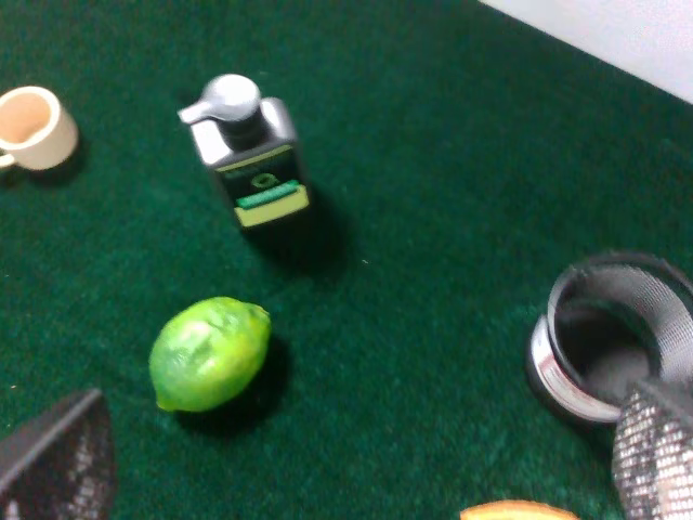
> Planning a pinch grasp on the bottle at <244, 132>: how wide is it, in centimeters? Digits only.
6.1
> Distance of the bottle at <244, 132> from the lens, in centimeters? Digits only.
39.4
